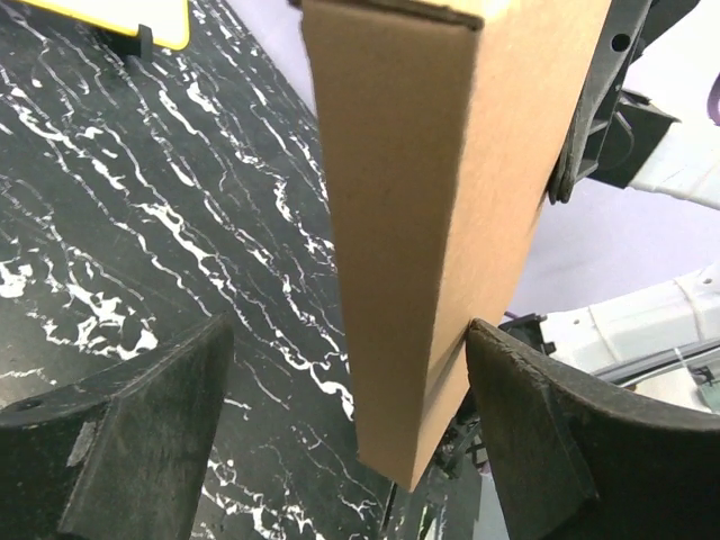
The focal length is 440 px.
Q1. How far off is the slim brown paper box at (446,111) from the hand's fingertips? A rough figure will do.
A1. It's 10cm.

